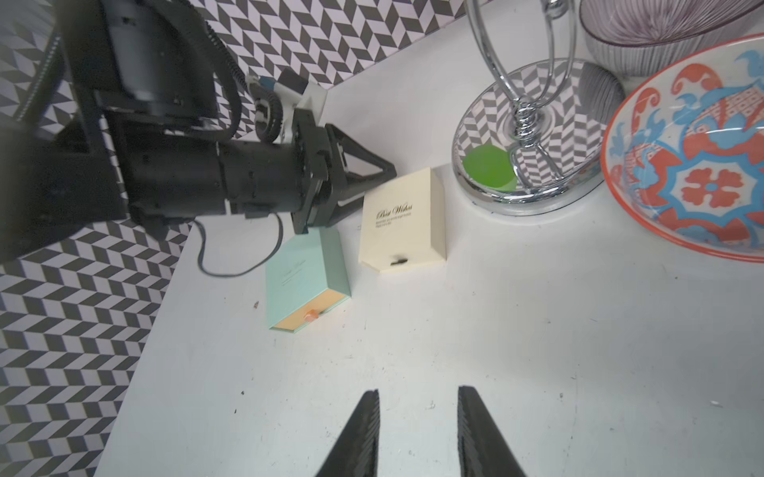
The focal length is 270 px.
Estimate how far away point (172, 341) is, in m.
0.45
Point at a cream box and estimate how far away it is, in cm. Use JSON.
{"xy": [403, 223], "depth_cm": 25.6}
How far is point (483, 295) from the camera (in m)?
0.21
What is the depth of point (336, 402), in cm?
24.8
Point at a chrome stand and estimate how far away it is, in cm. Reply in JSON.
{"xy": [554, 177], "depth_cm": 20.5}
